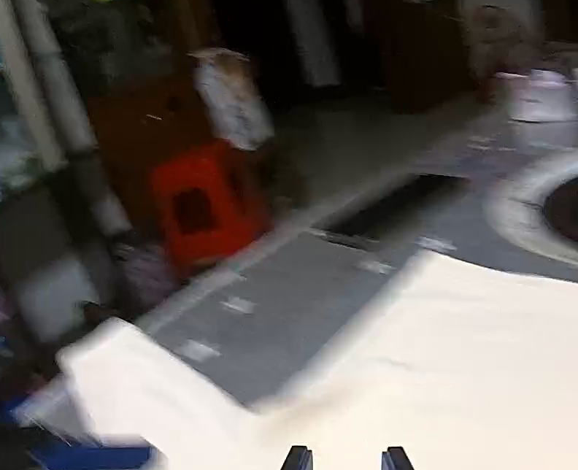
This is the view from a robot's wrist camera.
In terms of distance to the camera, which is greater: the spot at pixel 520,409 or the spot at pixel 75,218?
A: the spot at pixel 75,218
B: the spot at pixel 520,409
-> A: the spot at pixel 75,218
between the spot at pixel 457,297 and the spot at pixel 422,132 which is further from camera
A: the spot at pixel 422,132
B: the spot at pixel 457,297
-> A: the spot at pixel 422,132
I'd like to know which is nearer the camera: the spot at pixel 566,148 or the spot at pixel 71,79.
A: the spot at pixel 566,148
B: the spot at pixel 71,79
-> A: the spot at pixel 566,148
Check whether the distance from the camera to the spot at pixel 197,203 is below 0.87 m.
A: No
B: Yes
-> A: No
